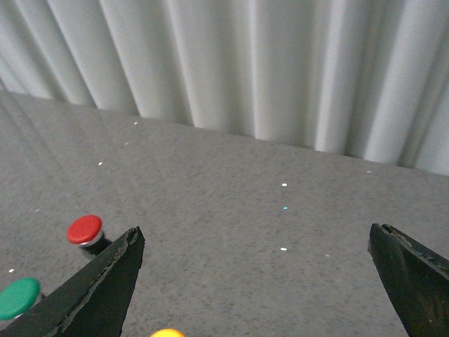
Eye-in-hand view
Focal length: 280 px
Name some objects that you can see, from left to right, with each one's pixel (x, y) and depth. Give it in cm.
- green round button: [18, 297], 25.6 cm
- red round button: [85, 228], 31.4 cm

